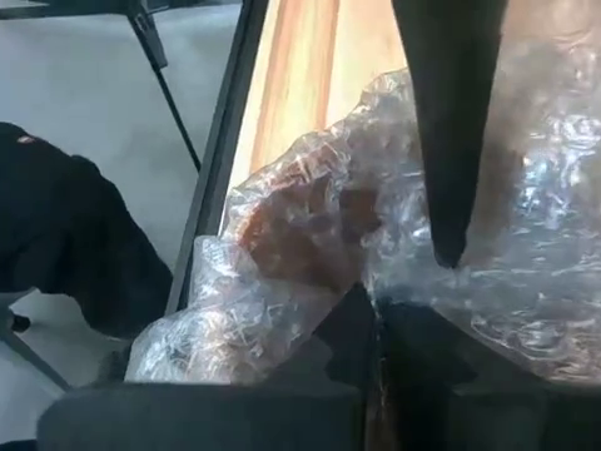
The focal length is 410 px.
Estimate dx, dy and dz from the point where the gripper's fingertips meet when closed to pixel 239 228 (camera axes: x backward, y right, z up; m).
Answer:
(-0.019, -0.036, 0.018)

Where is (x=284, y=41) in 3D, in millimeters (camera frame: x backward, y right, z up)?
(-259, -9, 117)

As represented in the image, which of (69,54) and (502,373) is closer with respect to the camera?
(502,373)

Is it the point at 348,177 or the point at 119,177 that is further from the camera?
the point at 119,177

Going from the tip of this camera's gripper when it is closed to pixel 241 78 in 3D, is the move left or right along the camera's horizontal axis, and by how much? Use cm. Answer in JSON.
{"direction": "left", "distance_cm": 5.4}

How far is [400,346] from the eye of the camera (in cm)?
7.9

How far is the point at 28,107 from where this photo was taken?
1.367 meters

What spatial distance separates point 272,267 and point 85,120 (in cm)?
136.9

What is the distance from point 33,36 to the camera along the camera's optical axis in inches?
59.25

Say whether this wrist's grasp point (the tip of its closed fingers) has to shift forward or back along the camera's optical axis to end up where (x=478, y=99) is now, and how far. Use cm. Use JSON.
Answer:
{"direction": "back", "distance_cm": 2.7}

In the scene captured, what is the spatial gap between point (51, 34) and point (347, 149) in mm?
1743

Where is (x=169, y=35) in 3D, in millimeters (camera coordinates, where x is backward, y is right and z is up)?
(-1295, -405, 592)

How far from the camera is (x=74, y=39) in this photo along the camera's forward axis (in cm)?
145.3

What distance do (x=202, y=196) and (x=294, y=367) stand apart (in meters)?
0.176

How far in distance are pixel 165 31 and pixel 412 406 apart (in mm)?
1456

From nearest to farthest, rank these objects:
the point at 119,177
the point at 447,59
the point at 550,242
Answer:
1. the point at 447,59
2. the point at 550,242
3. the point at 119,177

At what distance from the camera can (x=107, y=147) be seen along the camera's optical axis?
4.018 feet

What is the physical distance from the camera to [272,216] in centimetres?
12.9

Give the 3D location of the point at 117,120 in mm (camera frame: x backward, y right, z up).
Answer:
(-1258, -549, 314)

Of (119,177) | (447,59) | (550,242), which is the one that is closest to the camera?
(447,59)

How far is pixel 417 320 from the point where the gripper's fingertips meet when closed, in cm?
3.1

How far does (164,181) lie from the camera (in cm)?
112.9

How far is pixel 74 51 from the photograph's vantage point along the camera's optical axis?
4.677 feet

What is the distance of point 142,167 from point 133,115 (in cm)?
19.5

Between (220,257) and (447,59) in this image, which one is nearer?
(447,59)

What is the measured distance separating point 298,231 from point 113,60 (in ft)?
4.861

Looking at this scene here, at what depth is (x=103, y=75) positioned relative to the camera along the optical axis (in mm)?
1349
